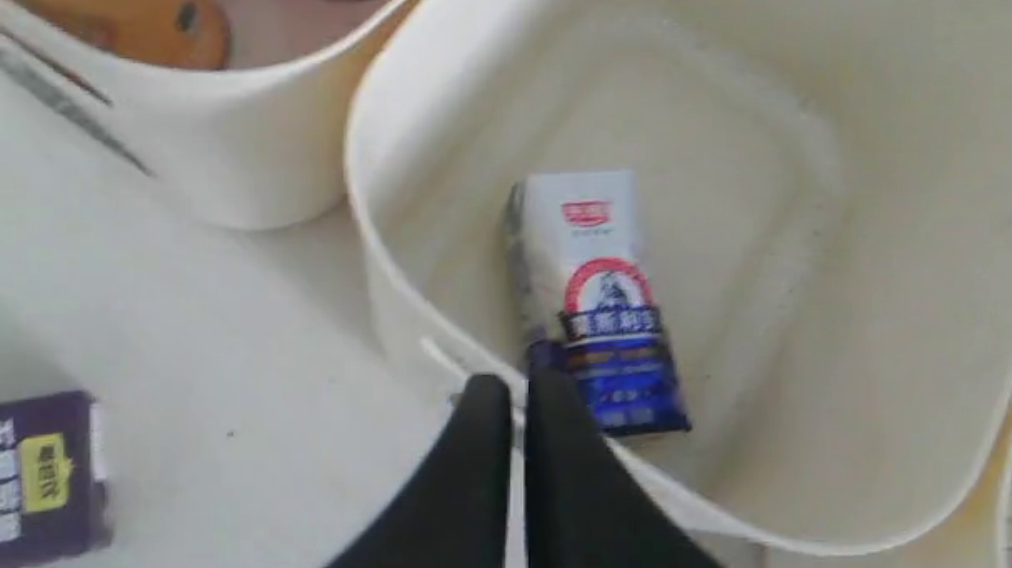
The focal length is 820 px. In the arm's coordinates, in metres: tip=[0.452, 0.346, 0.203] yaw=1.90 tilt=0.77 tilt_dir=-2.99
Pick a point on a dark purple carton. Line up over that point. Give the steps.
Dark purple carton: at (54, 480)
Going straight down, the gripper lands at: (422, 507)
Error right in the image ≈ -0.118 m
Error up in the image ≈ 0.005 m
Image right, in the arm's axes = (cos(yaw), sin(yaw)) = (cos(1.90), sin(1.90)) = (-0.323, 0.946)
Image up, in the arm's axes = (-sin(yaw), cos(yaw)) = (-0.946, -0.323)
Move = error right * image right + error up * image up = -0.118 * (-0.323, 0.946) + 0.005 * (-0.946, -0.323) = (0.033, -0.113) m
Target = tip + move = (0.452, 0.346) + (0.033, -0.113) = (0.485, 0.233) m
Length of the move = sqrt(0.033^2 + (-0.113)^2) = 0.118 m
Lined up before the move (within 0.02 m)? 0.118 >= 0.02, so no
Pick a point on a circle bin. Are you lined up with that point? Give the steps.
Circle bin: at (812, 39)
Going straight down, the gripper lands at: (422, 507)
Error right in the image ≈ 0.158 m
Error up in the image ≈ 0.200 m
Image right, in the arm's axes = (cos(yaw), sin(yaw)) = (cos(1.90), sin(1.90)) = (-0.323, 0.946)
Image up, in the arm's axes = (-sin(yaw), cos(yaw)) = (-0.946, -0.323)
Move = error right * image right + error up * image up = 0.158 * (-0.323, 0.946) + 0.200 * (-0.946, -0.323) = (-0.240, 0.085) m
Target = tip + move = (0.452, 0.346) + (-0.240, 0.085) = (0.212, 0.431) m
Length of the move = sqrt((-0.240)^2 + 0.085^2) = 0.255 m
Lined up (within 0.02 m)? 0.255 >= 0.02, so no
